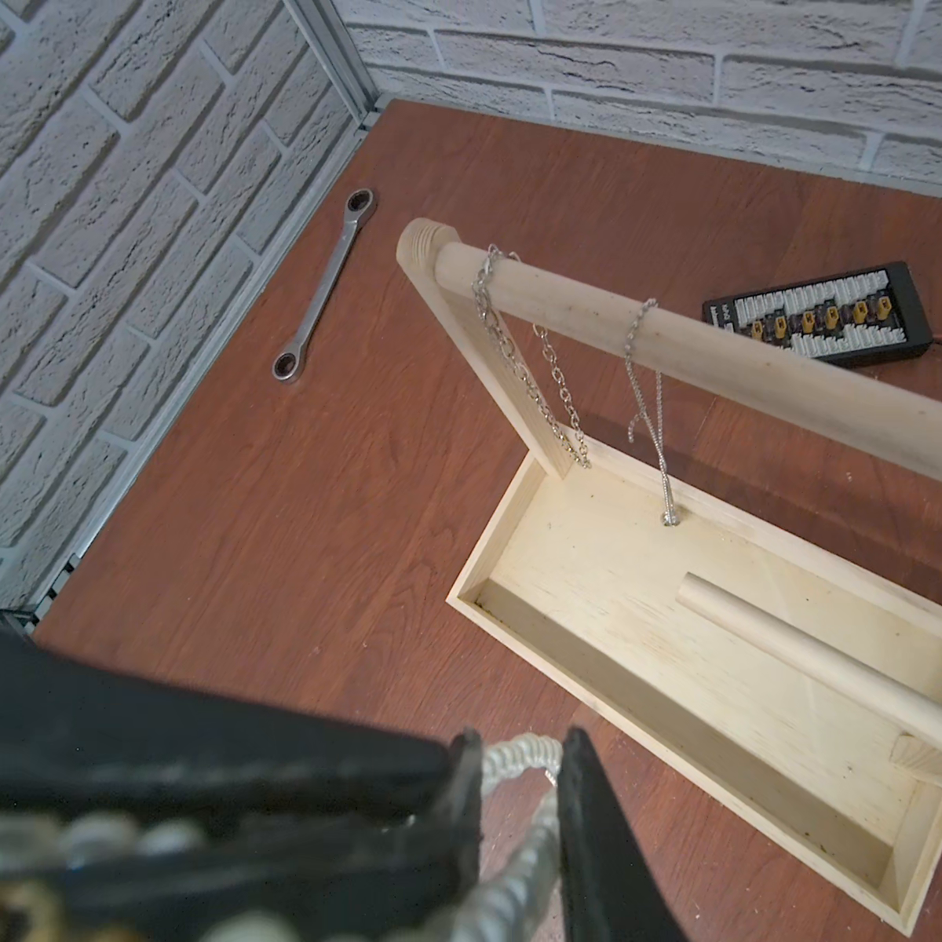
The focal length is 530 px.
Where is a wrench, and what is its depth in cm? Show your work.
Position in the image: (363, 201)
Edges: (281, 381), (368, 189)
Size in pixels = sqrt((368 - 281)^2 + (381 - 189)^2) = 211 px
True size: about 22.7 cm
Distance = focal length * true size / size in pixels = 530 * 22.7 / 211 = 57.0 cm
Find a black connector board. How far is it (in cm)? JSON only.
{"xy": [850, 319], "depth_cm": 38.6}
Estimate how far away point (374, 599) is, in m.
0.435
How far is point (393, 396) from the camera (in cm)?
49.8
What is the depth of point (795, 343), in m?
0.390
